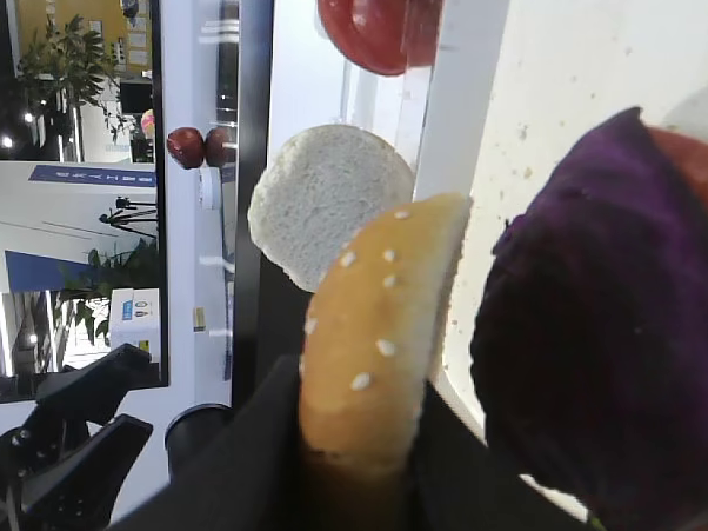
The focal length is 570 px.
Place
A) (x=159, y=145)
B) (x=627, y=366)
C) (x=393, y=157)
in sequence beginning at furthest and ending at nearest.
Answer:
1. (x=159, y=145)
2. (x=393, y=157)
3. (x=627, y=366)

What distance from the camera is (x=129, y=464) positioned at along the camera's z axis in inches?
13.96

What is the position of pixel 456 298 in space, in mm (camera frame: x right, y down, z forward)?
(49, 16, 275)

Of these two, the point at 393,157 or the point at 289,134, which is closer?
the point at 393,157

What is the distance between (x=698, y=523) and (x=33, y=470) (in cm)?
37.5

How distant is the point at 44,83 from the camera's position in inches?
189.98

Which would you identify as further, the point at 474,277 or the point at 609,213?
the point at 474,277

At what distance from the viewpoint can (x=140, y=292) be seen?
2071 mm

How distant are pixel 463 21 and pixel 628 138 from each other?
0.117 m

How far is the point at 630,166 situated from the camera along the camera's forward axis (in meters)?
0.129

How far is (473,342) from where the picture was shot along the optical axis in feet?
0.554

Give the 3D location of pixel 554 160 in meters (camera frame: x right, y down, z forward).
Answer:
(0.071, -0.037, 0.204)

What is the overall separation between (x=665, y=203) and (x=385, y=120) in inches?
9.66

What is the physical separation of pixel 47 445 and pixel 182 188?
3.973ft

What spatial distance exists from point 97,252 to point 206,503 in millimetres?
4967

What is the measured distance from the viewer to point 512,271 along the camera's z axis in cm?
15.3

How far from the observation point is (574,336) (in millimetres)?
128

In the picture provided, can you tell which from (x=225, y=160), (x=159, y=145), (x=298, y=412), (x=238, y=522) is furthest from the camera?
(x=159, y=145)

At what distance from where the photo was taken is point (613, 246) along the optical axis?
0.123 m

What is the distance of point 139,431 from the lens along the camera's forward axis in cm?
35.1

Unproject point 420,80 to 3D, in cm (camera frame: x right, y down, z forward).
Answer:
(3.0, -8.4, 25.8)

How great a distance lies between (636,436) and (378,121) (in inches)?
10.94

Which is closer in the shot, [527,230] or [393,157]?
[527,230]
